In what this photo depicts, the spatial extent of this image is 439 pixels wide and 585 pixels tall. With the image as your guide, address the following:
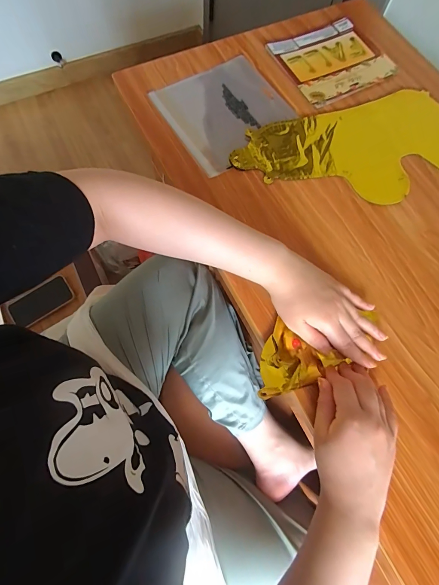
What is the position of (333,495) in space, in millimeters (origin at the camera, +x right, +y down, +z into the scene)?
(113, 201, 302)

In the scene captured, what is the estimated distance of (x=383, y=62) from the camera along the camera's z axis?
0.56m

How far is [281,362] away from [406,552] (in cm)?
23.6

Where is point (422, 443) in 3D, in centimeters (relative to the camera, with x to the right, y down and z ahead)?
(24.5, 18.3, 36.8)

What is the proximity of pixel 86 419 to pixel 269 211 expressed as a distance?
0.36m

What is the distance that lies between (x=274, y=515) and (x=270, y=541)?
1.49 inches

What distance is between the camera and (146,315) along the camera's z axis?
57.0cm

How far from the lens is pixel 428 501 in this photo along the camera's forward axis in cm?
34.9

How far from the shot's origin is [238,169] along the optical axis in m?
0.47

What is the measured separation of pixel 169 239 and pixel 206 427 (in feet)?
1.42

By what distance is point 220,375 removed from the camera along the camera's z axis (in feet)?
1.85

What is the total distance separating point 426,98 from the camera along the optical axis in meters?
0.52

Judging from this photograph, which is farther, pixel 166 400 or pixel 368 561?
pixel 166 400

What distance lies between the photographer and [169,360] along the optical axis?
1.963 feet

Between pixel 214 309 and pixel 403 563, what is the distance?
1.381 feet

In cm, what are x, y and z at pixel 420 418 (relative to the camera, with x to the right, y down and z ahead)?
(24.8, 15.6, 37.5)

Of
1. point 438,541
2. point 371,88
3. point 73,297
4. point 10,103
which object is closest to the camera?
point 438,541

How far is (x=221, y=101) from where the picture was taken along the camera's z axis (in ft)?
1.74

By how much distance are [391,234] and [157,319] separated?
0.41m

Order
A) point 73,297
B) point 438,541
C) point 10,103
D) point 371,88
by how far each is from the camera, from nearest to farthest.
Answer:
point 438,541, point 371,88, point 73,297, point 10,103

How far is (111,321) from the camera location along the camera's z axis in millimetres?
566

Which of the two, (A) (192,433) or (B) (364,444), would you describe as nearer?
(B) (364,444)

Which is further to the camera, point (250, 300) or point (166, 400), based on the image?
point (166, 400)
